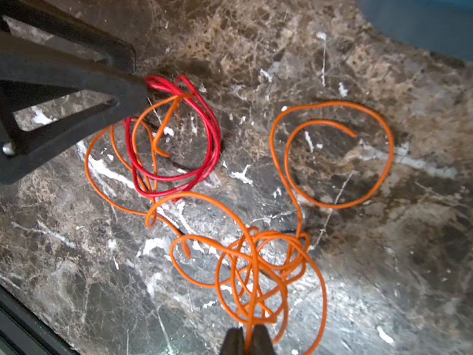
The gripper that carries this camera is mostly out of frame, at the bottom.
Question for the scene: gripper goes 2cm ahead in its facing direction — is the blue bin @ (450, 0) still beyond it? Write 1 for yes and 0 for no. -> 0
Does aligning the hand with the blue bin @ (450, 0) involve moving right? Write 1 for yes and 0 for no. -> 1
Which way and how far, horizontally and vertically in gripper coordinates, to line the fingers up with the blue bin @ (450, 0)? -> right: 4.6cm, then up: 9.5cm
